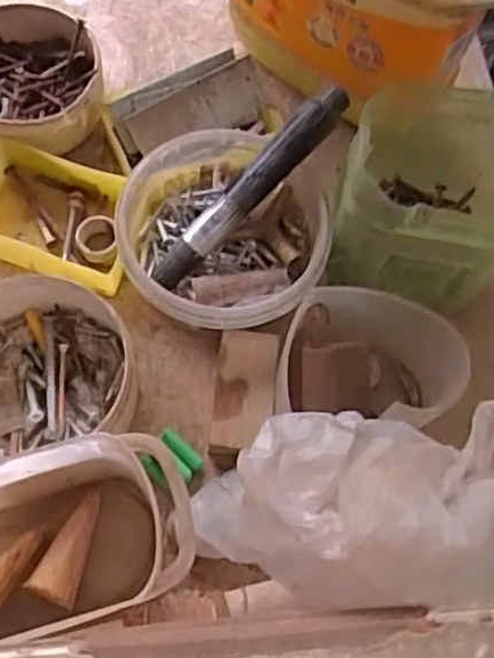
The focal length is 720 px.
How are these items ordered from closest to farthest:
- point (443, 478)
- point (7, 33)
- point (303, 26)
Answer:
point (443, 478) < point (303, 26) < point (7, 33)

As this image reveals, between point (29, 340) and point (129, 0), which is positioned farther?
point (129, 0)

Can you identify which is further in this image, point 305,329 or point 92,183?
point 92,183

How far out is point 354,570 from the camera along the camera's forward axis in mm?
231

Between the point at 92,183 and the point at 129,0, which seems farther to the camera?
the point at 129,0

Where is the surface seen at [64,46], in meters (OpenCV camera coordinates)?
(-0.118, -0.182, 0.445)

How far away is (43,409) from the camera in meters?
0.37

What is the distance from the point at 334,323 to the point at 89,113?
0.639 feet

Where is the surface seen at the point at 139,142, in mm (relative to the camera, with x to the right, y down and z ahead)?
(-64, -110, 417)

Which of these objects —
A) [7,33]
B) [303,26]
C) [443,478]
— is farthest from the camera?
[7,33]

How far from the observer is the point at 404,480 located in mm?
236

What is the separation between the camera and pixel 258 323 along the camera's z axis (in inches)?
14.15

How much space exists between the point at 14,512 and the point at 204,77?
26.2 centimetres

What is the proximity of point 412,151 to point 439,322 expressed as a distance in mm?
101

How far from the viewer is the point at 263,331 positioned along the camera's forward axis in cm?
37.1

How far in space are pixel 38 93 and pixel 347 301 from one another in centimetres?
23.4

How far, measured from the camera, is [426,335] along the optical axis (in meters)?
0.35

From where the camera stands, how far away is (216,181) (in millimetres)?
418

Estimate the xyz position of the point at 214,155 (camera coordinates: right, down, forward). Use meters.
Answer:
(-0.019, -0.100, 0.408)

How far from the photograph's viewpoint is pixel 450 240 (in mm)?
330

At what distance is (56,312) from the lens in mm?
394

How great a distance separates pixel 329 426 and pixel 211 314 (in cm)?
8.4

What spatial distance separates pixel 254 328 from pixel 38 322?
0.12 metres
